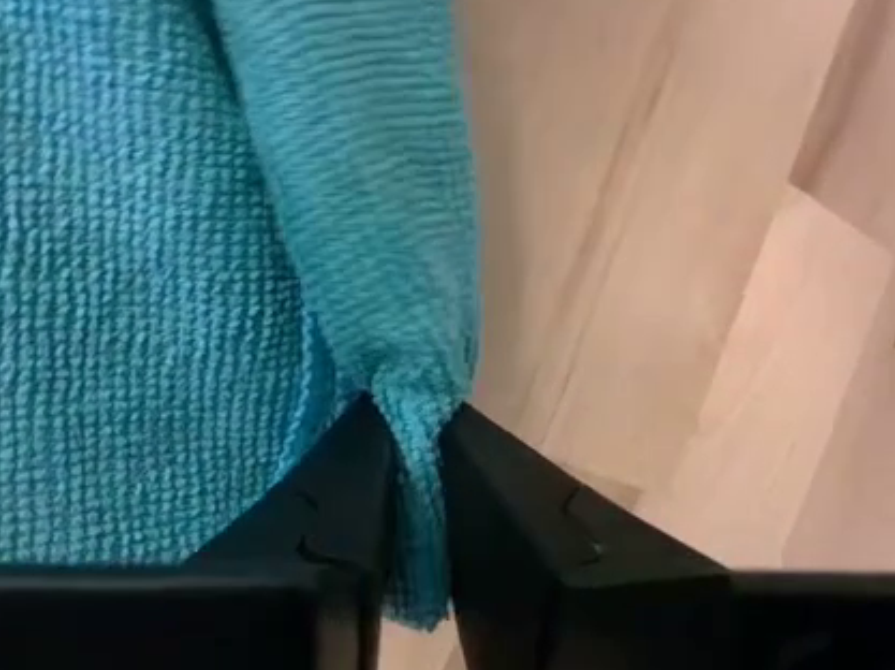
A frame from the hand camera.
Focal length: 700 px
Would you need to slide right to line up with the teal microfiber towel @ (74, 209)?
no

